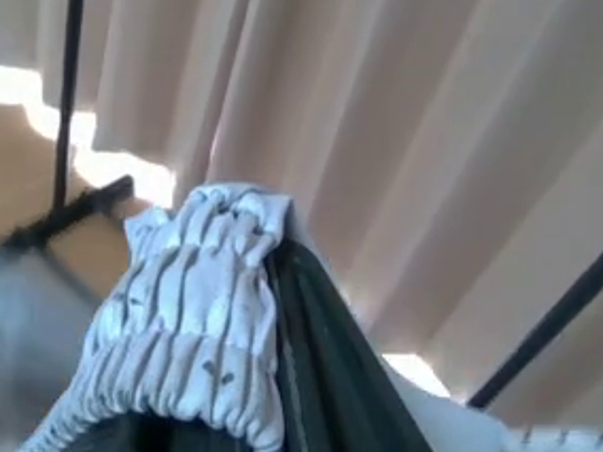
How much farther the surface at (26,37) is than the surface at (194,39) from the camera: 27.0 cm.
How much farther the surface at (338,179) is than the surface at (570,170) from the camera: 19.9 cm.
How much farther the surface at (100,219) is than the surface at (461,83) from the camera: 42.2 cm.
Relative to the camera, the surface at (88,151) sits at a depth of 135.8 cm.
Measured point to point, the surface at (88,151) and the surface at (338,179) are 57.1 cm apart.
